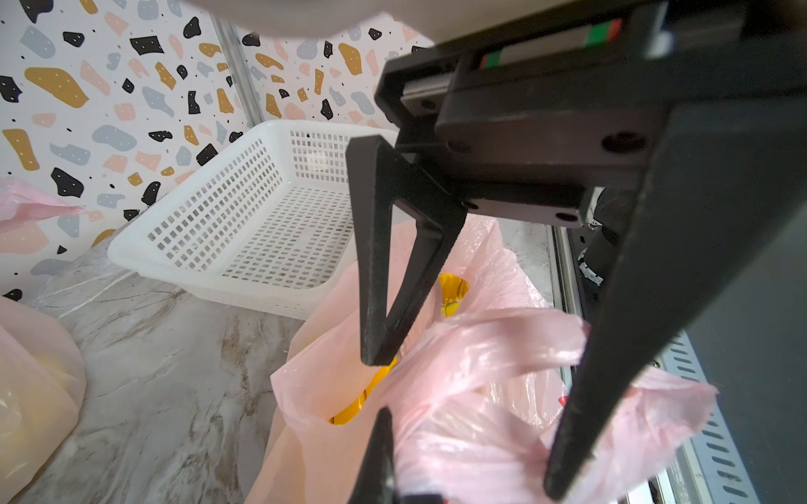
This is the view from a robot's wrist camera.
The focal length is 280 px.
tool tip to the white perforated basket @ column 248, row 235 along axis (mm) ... 361
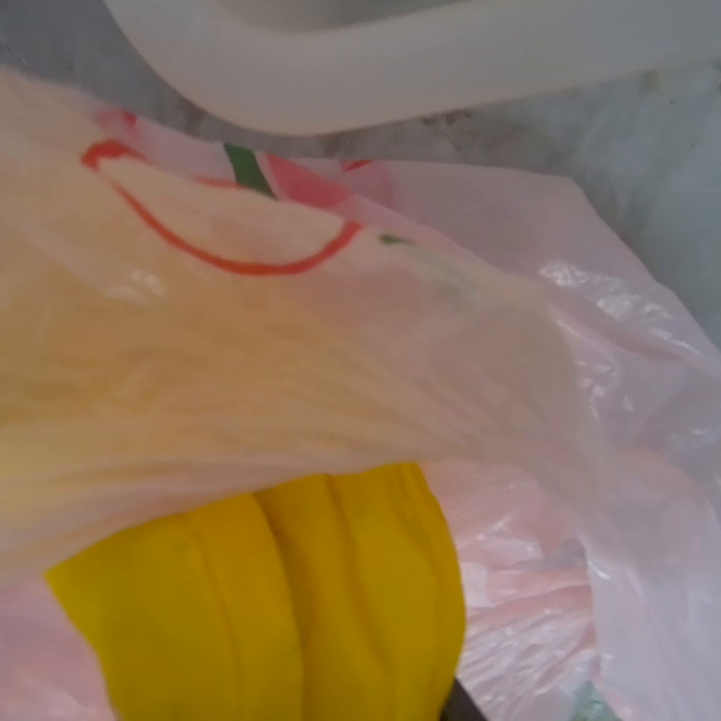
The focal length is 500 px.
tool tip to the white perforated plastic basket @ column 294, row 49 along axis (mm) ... 35
